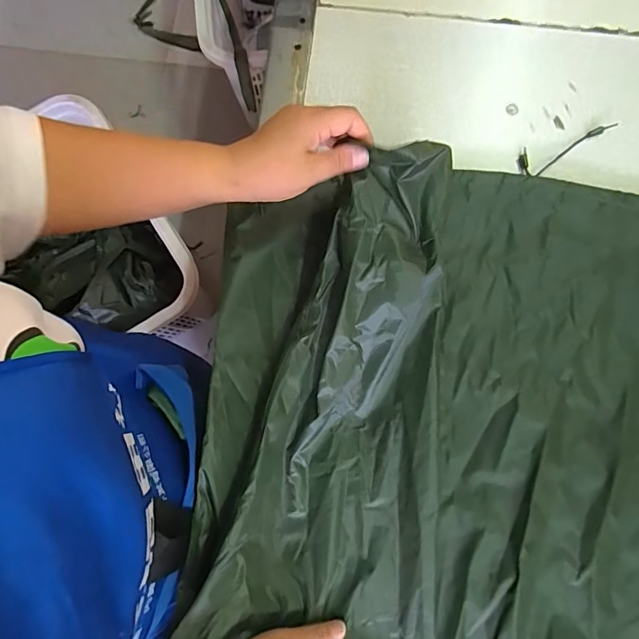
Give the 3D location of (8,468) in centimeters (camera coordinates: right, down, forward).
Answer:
(-12.2, 5.9, 17.0)

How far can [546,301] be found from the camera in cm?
45.2

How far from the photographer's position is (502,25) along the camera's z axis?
0.521 metres

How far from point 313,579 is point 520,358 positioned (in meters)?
0.302

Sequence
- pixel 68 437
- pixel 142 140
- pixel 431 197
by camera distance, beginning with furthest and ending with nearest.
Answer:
pixel 431 197 > pixel 142 140 > pixel 68 437

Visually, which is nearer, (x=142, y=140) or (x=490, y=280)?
(x=142, y=140)

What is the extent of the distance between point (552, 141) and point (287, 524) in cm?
50.8

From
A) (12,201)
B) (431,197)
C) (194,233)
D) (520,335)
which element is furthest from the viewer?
(194,233)

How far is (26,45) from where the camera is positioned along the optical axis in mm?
1421

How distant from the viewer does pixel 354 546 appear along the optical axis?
42.3 cm

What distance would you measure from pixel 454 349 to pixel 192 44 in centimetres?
152.8

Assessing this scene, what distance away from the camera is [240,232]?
42.9 centimetres

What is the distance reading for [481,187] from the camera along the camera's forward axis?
474 mm

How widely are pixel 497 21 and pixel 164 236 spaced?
2.356ft

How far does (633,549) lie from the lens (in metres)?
0.410

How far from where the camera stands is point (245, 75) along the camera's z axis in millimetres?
1029

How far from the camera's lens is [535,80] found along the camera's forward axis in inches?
20.06

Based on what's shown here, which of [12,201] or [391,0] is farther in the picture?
[391,0]

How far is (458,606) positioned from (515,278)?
0.328 meters

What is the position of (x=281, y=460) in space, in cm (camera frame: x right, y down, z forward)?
(-3.8, 13.8, 42.6)

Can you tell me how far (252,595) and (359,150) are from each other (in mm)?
419

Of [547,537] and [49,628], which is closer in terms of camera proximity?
[49,628]

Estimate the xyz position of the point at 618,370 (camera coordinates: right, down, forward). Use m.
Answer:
(0.305, 0.052, 0.442)
